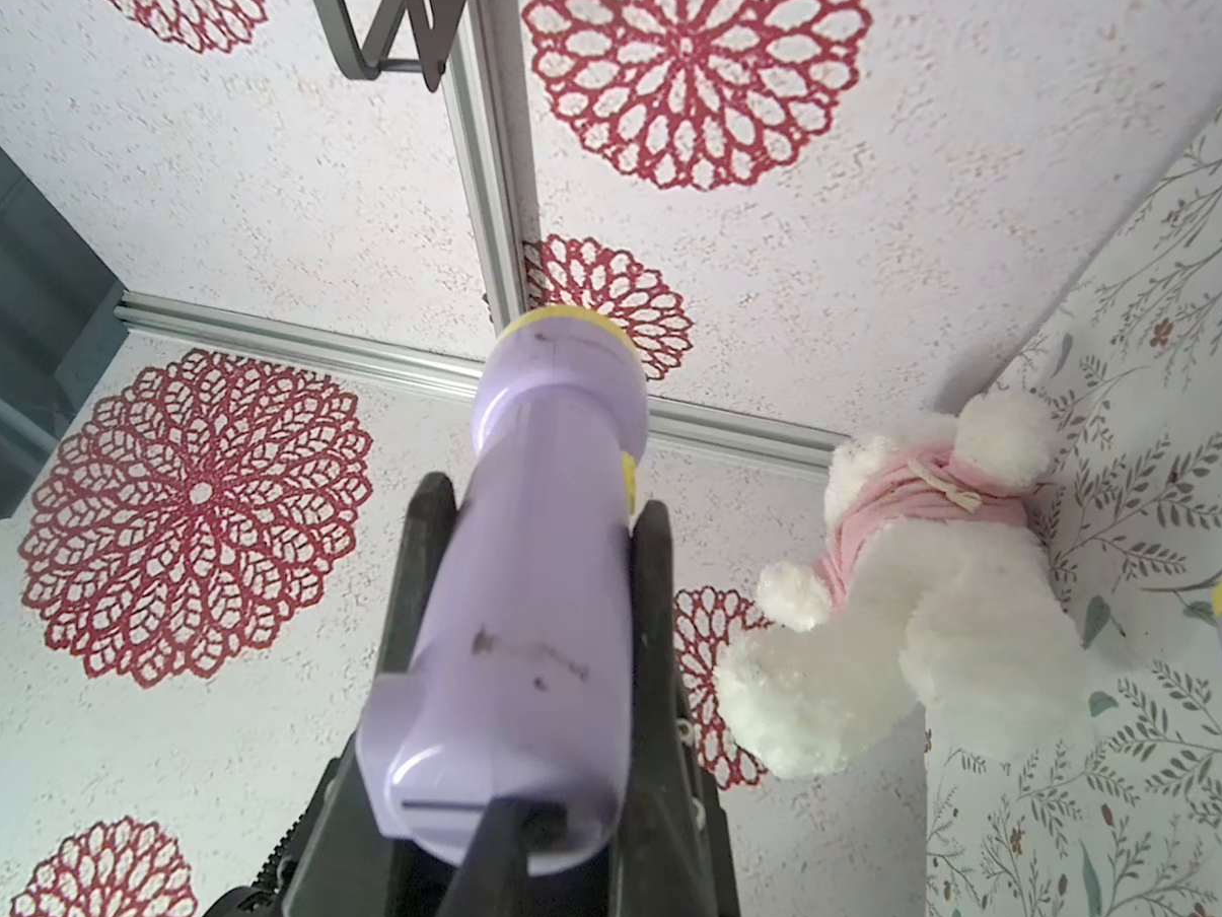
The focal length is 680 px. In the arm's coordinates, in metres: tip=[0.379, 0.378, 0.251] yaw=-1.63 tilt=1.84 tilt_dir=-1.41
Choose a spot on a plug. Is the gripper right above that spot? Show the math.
Plug: pixel (453, 781)
Going straight down, the gripper lands at: (579, 835)
Error right in the picture ≈ -0.003 m
Error up in the picture ≈ -0.013 m (as if seen from straight overhead; perspective puts the point's pixel above the landing spot)
Picture right, in the arm's axes = (cos(yaw), sin(yaw)) = (cos(-1.63), sin(-1.63)) = (-0.059, -0.998)
Picture up, in the arm's axes = (-sin(yaw), cos(yaw)) = (0.998, -0.059)
Move = error right × picture right + error up × picture up = -0.003 × (-0.059, -0.998) + (-0.013) × (0.998, -0.059) = (-0.013, 0.004) m
Target = tip + move = (0.379, 0.378) + (-0.013, 0.004) = (0.366, 0.382) m
Distance to move = √((-0.013)² + 0.004²) = 0.014 m
Lined up (within 0.02 m)? 0.014 < 0.02, so yes
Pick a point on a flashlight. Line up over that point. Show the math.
Flashlight: pixel (534, 589)
Going straight down, the gripper lands at: (579, 835)
Error right in the picture ≈ 0.022 m (as if seen from straight overhead; perspective puts the point's pixel left of the landing spot)
Error up in the picture ≈ -0.020 m (as if seen from straight overhead; perspective puts the point's pixel above the landing spot)
Picture right, in the arm's axes = (cos(yaw), sin(yaw)) = (cos(-1.63), sin(-1.63)) = (-0.059, -0.998)
Picture up, in the arm's axes = (-sin(yaw), cos(yaw)) = (0.998, -0.059)
Move = error right × picture right + error up × picture up = 0.022 × (-0.059, -0.998) + (-0.020) × (0.998, -0.059) = (-0.021, -0.021) m
Target = tip + move = (0.379, 0.378) + (-0.021, -0.021) = (0.358, 0.357) m
Distance to move = √((-0.021)² + (-0.021)²) = 0.030 m
Lined up before moving (within 0.02 m)? 0.030 ≥ 0.02, so no
